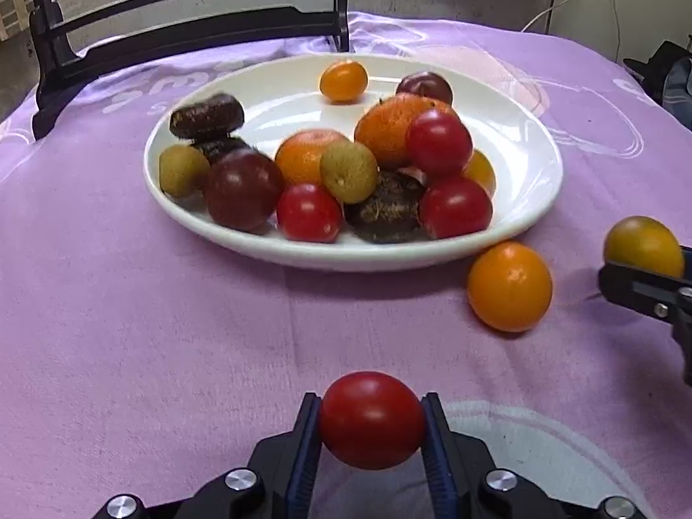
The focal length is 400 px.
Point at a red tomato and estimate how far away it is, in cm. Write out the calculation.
Location: (372, 420)
Edge pixels: (319, 421), (424, 421)
Size in pixels = 424 - 319 = 105 px
Real size ~ 2.9 cm
Distance = focal length * real size / size in pixels = 400 * 2.9 / 105 = 11.0 cm
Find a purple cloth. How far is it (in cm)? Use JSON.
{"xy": [85, 336], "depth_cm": 15.5}
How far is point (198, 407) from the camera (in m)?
0.143
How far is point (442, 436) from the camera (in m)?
0.096
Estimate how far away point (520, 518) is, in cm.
6.5
